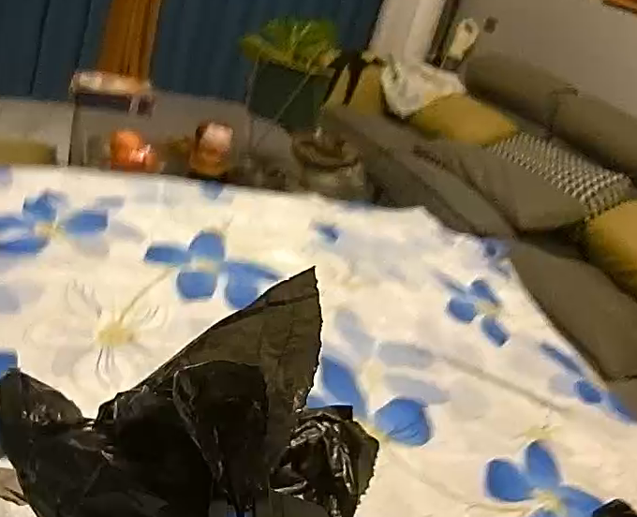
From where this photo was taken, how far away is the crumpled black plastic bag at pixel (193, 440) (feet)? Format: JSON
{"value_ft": 0.3}
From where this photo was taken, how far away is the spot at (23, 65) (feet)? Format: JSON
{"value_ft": 8.6}
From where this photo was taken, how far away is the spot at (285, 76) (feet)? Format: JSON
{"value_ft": 4.2}
